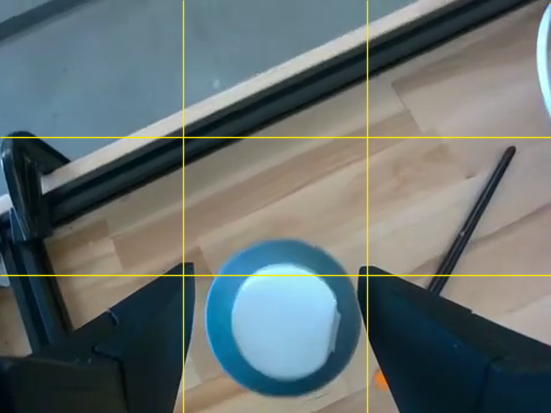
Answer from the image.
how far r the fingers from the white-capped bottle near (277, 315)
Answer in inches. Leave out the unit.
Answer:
0.7
